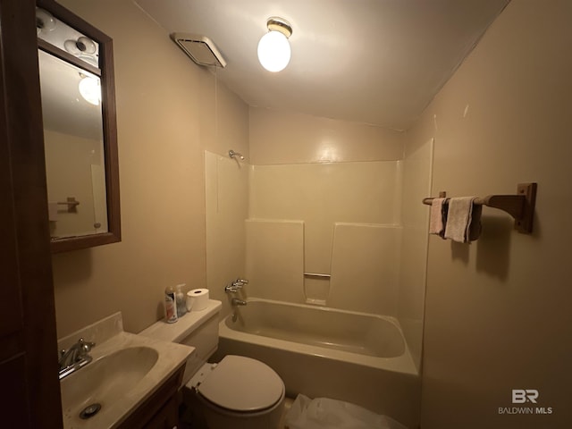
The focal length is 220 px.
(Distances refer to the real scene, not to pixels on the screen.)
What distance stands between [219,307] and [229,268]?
0.66 metres

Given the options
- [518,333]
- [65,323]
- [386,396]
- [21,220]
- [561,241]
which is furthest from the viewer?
[386,396]

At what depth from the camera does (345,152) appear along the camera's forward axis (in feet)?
7.36

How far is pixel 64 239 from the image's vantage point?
2.64 ft

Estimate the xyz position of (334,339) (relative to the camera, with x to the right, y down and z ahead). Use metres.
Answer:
(0.50, 1.27, 2.26)

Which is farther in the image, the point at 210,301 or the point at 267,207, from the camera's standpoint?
the point at 267,207

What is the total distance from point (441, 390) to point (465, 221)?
0.96 meters

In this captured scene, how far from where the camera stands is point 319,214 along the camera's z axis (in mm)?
2342

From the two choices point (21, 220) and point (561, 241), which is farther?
point (561, 241)

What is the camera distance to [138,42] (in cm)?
115

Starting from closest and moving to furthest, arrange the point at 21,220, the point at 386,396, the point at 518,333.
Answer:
the point at 21,220 < the point at 518,333 < the point at 386,396

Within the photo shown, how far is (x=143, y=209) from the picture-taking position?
47.3 inches

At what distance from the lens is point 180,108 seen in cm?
145

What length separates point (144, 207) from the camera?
3.95 ft

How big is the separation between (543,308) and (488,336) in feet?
0.97

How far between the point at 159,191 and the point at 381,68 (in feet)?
4.66

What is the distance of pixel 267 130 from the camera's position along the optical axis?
240 centimetres

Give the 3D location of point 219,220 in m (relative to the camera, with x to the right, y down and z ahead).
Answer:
(-0.58, 0.05, 1.94)

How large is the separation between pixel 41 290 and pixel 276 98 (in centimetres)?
199

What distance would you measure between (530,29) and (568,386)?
982mm

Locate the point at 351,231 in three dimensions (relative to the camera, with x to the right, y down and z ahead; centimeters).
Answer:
(66, 18, 225)

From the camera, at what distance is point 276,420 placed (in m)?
1.26

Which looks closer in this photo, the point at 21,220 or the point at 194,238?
the point at 21,220
